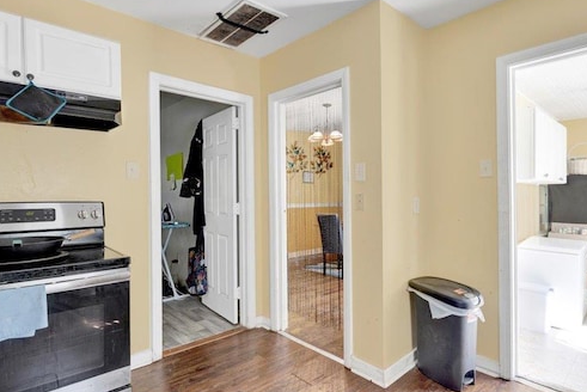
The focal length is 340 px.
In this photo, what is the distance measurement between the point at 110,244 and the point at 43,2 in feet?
5.06

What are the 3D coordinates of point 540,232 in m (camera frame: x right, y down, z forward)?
(2.62, 0.39, 3.51)

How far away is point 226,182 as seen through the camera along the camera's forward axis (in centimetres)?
322

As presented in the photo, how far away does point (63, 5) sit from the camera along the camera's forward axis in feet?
7.23

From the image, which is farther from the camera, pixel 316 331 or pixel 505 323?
pixel 316 331

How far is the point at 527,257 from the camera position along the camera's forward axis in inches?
120

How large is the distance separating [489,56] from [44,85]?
2.67m

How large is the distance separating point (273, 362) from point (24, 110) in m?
2.17

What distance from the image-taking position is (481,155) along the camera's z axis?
228 cm

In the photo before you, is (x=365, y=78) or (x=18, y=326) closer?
(x=18, y=326)

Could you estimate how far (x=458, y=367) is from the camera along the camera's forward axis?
6.72 feet

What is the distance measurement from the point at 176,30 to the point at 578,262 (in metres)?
3.80

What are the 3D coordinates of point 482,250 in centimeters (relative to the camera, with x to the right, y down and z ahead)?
(130, 37, 229)

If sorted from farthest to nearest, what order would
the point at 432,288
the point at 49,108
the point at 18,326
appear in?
the point at 432,288
the point at 49,108
the point at 18,326

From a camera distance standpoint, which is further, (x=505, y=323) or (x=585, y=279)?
(x=585, y=279)

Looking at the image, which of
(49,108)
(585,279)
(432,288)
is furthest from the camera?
(585,279)

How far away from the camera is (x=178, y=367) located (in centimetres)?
244

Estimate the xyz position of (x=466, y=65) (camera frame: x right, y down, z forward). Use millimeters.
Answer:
(1220, -918, 2356)

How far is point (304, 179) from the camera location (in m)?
3.37

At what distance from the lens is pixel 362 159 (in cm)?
231

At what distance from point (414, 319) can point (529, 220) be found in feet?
6.07

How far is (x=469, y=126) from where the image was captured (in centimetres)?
234

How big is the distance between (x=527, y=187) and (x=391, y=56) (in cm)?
210
